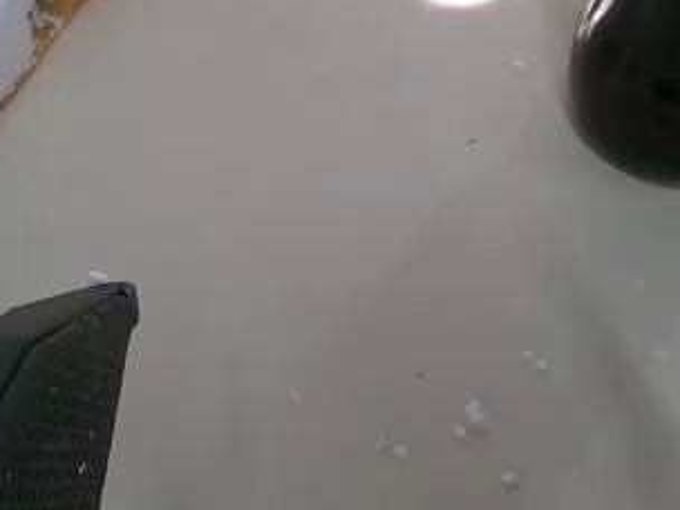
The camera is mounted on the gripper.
Is the spot at pixel column 282, row 314 located more distant from the camera compared to the spot at pixel column 305, row 133? Answer: Nope
Quick one: depth of the spot at pixel column 614, row 193? I need it in inches. Answer: 8.1 in
Pick the farther one: the spot at pixel column 475, row 437 or the spot at pixel column 479, row 159. Answer: The spot at pixel column 479, row 159
distance camera the spot at pixel column 439, row 177
I need it in inches. Answer: 8.1 in
Find the real distance, not the image one, between the spot at pixel column 439, row 177 and the spot at pixel column 305, row 133. I need it in inches. Answer: 1.4 in
How far is the spot at pixel column 475, row 437 away from the spot at pixel column 614, row 193? I need it in inches. Answer: 2.8 in
